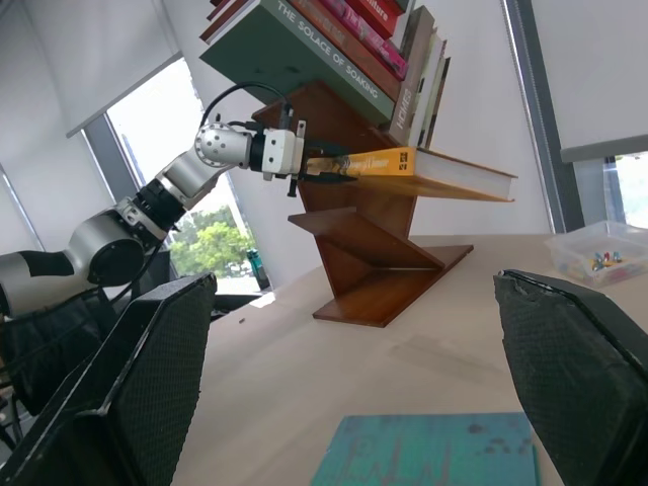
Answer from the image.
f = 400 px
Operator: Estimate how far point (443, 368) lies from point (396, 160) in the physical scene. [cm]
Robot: About 22.2 cm apart.
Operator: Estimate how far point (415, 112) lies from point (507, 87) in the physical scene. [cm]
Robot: About 37.2 cm apart.
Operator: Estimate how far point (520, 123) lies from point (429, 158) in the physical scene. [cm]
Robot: About 57.6 cm apart.
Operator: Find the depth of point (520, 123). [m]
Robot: 0.833 m.
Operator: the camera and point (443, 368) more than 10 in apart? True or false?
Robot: true
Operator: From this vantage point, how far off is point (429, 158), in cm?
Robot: It's 38.5 cm away.
